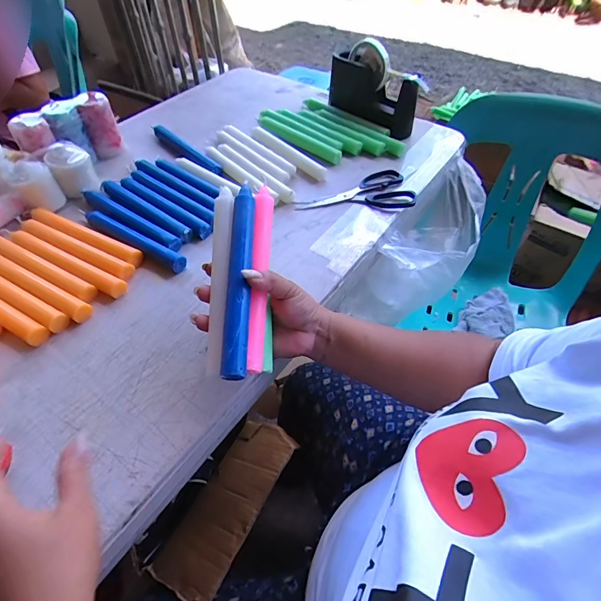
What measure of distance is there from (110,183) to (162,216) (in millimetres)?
134

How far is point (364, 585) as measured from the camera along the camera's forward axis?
0.23 m

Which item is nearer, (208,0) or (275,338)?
(275,338)

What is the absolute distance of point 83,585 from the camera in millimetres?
215

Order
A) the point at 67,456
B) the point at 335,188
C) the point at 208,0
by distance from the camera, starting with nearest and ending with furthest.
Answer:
1. the point at 67,456
2. the point at 335,188
3. the point at 208,0

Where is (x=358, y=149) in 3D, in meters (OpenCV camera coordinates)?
(0.104, -0.271, 0.673)

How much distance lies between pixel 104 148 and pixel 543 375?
2.382 ft

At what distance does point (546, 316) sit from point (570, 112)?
41.3 cm

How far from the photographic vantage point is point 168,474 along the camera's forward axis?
342mm

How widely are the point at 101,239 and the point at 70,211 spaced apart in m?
0.12

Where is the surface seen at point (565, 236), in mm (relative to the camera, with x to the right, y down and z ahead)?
(719, -175, 1021)

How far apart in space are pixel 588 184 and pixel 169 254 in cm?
128.9

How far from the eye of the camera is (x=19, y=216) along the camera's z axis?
21.90 inches

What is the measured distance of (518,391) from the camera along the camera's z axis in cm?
25.9

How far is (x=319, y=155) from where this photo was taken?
65.9 cm

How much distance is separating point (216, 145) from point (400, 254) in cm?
38.1

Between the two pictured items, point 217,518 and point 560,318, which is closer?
point 217,518

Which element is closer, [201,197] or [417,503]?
[417,503]

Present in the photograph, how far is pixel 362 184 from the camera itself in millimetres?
603

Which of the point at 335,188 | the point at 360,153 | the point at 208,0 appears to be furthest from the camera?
the point at 208,0

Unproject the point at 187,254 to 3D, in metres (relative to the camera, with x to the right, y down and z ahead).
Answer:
(-0.157, -0.063, 0.522)

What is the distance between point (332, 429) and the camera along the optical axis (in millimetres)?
536

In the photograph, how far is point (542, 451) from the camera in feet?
0.70
